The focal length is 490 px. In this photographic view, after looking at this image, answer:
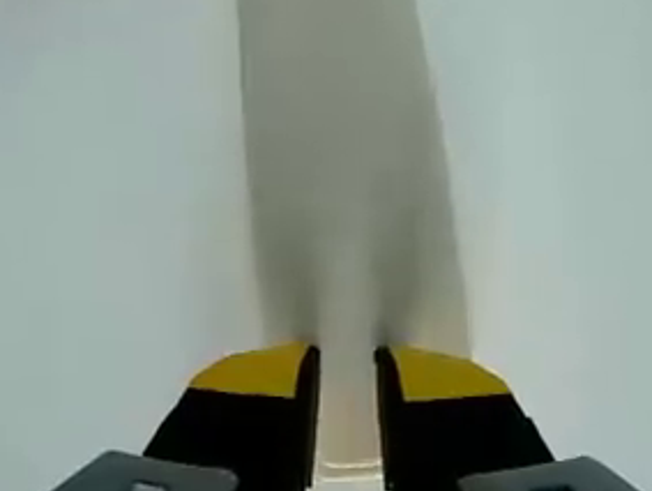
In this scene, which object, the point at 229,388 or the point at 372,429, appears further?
the point at 372,429

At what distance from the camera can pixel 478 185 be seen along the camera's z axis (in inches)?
6.10

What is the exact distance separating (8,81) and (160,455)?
0.613ft

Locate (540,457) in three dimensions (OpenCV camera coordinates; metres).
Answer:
(0.034, 0.038, 0.071)

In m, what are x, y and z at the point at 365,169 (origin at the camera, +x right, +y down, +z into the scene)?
(0.011, -0.021, 0.133)

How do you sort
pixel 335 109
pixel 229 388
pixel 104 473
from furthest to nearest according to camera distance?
pixel 335 109, pixel 229 388, pixel 104 473

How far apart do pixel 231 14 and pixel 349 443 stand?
0.503 feet

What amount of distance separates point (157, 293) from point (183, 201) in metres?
0.035

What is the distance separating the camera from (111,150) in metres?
0.170

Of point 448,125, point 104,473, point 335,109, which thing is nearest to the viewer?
point 104,473

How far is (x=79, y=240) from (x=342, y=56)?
121 mm

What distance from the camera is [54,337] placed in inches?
6.81

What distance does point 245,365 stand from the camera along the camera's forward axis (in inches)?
4.05

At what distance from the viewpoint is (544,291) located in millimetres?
153

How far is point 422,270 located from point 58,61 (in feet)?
0.552

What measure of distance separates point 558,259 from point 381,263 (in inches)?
2.59

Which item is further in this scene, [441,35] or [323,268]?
[441,35]

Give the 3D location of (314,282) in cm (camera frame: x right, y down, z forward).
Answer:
(-0.3, 1.0, 13.7)

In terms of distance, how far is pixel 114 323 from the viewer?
170 millimetres

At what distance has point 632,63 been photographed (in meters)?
0.148

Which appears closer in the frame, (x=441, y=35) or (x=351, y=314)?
(x=351, y=314)

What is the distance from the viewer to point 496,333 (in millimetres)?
155

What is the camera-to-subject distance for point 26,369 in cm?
17.5
